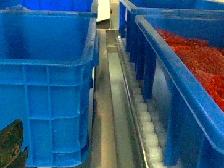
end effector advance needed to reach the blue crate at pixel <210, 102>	10.2 cm
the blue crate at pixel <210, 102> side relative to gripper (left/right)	right
